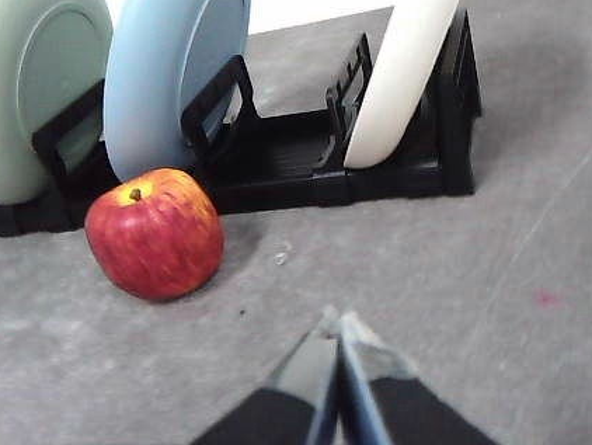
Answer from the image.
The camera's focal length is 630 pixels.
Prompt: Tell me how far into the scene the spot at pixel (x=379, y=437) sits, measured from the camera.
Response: About 85 mm from the camera.

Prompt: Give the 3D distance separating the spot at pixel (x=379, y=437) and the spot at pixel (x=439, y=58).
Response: Just about 311 mm.

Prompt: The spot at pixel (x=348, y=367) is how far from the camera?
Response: It's roughly 107 mm from the lens.

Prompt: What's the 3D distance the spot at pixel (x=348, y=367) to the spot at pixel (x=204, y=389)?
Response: That's roughly 220 mm.

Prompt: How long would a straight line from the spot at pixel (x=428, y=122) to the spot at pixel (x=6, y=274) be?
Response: About 313 mm apart.

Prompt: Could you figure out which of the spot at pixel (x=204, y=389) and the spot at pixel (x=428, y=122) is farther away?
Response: I think the spot at pixel (x=428, y=122).

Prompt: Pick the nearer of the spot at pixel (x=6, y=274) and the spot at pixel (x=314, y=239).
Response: The spot at pixel (x=314, y=239), by the look of it.

